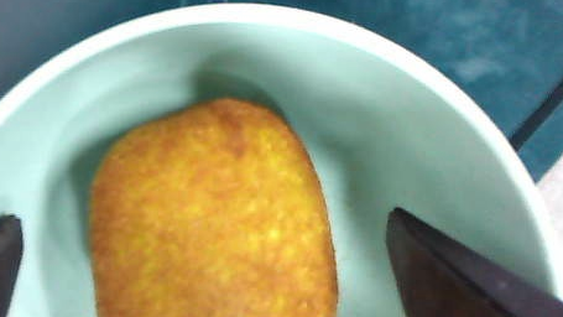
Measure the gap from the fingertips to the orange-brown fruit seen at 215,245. 0.8 cm.
